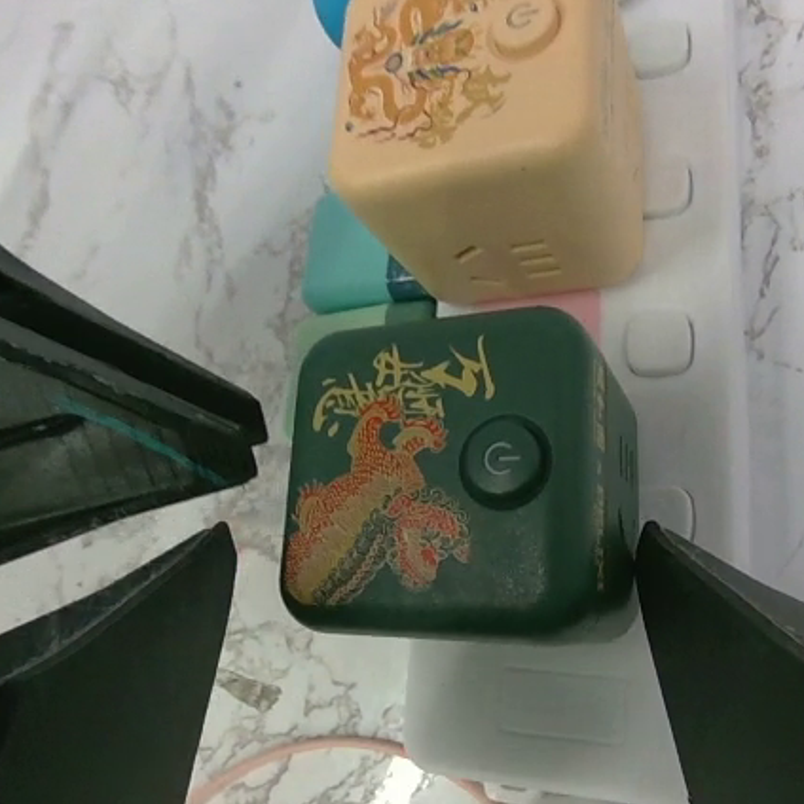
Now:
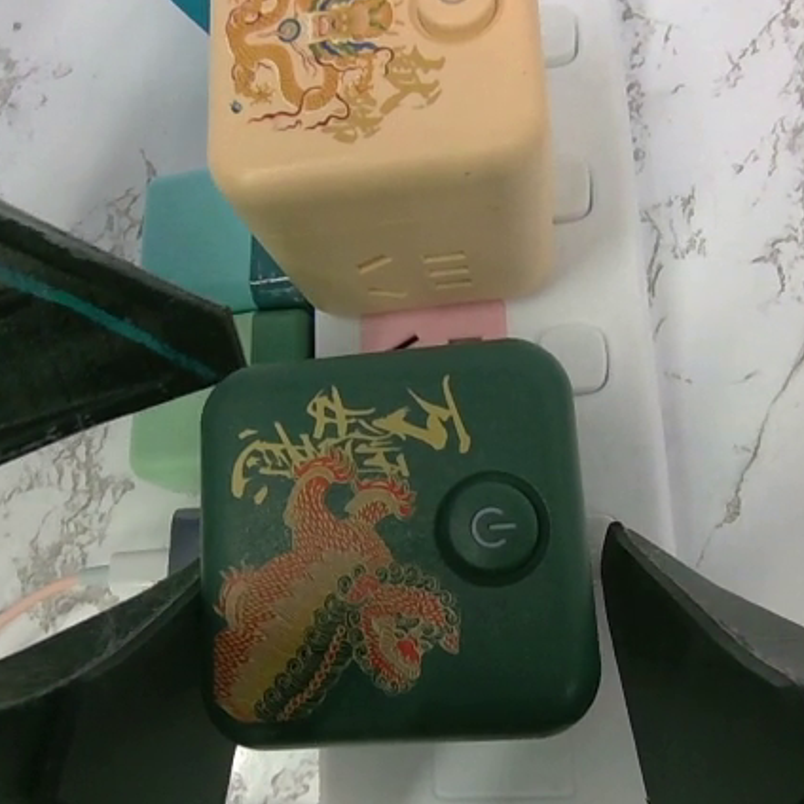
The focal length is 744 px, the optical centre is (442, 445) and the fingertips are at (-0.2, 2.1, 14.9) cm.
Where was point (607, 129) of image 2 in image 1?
[712, 128]
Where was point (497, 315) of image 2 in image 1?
[593, 303]
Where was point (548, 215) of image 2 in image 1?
[633, 209]
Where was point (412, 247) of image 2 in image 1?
[496, 237]
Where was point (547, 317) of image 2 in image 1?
[636, 304]
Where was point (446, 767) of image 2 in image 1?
[501, 694]
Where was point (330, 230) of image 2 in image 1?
[422, 224]
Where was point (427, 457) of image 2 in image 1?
[459, 402]
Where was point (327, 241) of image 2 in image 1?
[422, 234]
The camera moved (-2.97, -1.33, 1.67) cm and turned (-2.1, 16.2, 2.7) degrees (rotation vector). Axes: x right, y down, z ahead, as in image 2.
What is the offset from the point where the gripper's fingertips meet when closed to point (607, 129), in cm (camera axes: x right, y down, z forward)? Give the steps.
Match in image 1: (712, 128)
Lens distortion: small
With the camera's turn undone = (712, 128) rotated by (2.1, -16.2, -2.7) degrees = (478, 107)
Shift in x = 478 - 607 = -129 px
Pixels from centre = 478 - 442 = 36 px
Depth = (focal length × move right - pixels from centre × move ahead) / shift = (744 × (-2.97) - 36 × 1.67) / (-129) = (-2209.68 - 60.12) / (-129) = -2269.8 / (-129) = 17.6 cm
Right of the camera = (x - centre x) × depth / focal length = (607 - 442) × 17.6 / 744 = 3.9 cm
Down from the camera = (y - centre y) × depth / focal length = (129 - 445) × 17.6 / 744 = -7.5 cm
Offset = (right, down, depth) - fingertips = (3.9, -7.5, 17.6) - (-0.2, 2.1, 14.9) = (4.1, -9.6, 2.7) cm
Between the fingers? no
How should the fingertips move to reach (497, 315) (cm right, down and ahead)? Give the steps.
Match in image 1: (593, 303)
Lens distortion: small
With the camera's turn undone = (593, 303) rotated by (2.1, -16.2, -2.7) degrees = (373, 275)
Shift in x = 373 - 497 = -124 px
Pixels from centre = 373 - 442 = -69 px
Depth = (focal length × move right - pixels from centre × move ahead) / shift = (744 × (-2.97) - (-69) × 1.67) / (-124) = (-2209.68 - (-115.23)) / (-124) = -2094.45 / (-124) = 16.9 cm
Right of the camera = (x - centre x) × depth / focal length = (497 - 442) × 16.9 / 744 = 1.2 cm
Down from the camera = (y - centre y) × depth / focal length = (315 - 445) × 16.9 / 744 = -3.0 cm
Offset = (right, down, depth) - fingertips = (1.2, -3.0, 16.9) - (-0.2, 2.1, 14.9) = (1.4, -5.1, 2.0) cm
Between the fingers? no
